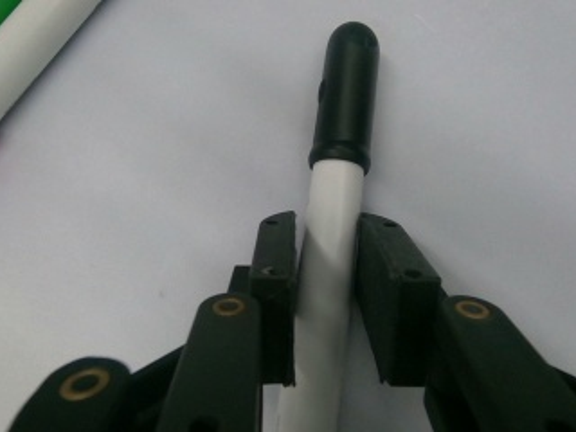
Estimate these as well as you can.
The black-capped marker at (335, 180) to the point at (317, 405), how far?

5 cm

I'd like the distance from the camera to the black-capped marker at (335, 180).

9 cm

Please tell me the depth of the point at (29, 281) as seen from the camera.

11 cm

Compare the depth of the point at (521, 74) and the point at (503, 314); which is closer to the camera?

the point at (503, 314)

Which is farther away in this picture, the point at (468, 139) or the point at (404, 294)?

the point at (468, 139)

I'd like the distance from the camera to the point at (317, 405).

8 cm

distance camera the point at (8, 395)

10 cm

